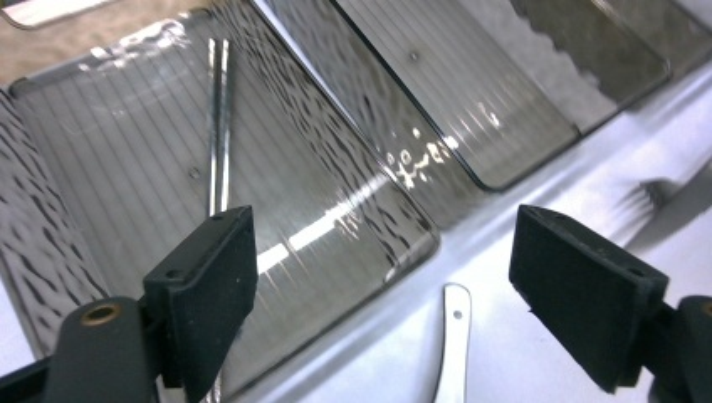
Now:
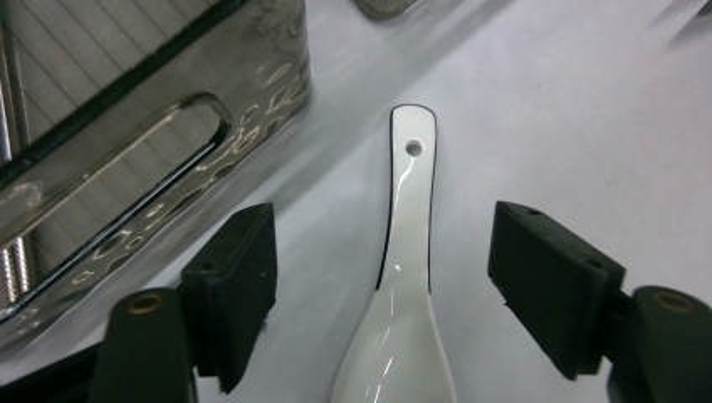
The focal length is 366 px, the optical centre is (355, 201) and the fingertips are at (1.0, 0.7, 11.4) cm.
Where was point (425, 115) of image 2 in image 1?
[464, 292]
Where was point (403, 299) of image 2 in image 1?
out of view
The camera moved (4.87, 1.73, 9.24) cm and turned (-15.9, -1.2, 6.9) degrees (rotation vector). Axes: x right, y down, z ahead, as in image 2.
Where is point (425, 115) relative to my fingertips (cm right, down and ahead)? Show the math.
Same point in image 1: (464, 292)
Lens distortion: small
With the camera's turn undone = (464, 292) rotated by (15.9, 1.2, -6.9) degrees = (474, 175)
Parallax in y = 175 - 115 = 60 px
Pixels from centre = 175 - 201 = -26 px
Depth = (focal length * move down - pixels from centre * move ahead) / parallax = (366 * 1.73 - (-26) * 9.24) / 60 = (633.18 - (-240.24)) / 60 = 873.42 / 60 = 14.6 cm
Right of the camera = (x - centre x) * depth / focal length = (425 - 355) * 14.6 / 366 = 2.8 cm
Down from the camera = (y - centre y) * depth / focal length = (115 - 201) * 14.6 / 366 = -3.4 cm
Offset = (right, down, depth) - fingertips = (2.8, -3.4, 14.6) - (1.0, 0.7, 11.4) = (1.8, -4.1, 3.2) cm
Between the fingers? no
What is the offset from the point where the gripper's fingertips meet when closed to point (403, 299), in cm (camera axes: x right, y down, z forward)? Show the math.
Same point in image 1: out of view, so can't triangulate
Estimated depth ≈ 13.1 cm
Right of the camera = (x - centre x) * depth / focal length = (403 - 355) * 13.1 / 366 = 1.7 cm
Down from the camera = (y - centre y) * depth / focal length = (299 - 201) * 13.1 / 366 = 3.5 cm
Offset = (right, down, depth) - fingertips = (1.7, 3.5, 13.1) - (1.0, 0.7, 11.4) = (0.7, 2.8, 1.7) cm
Between the fingers? no
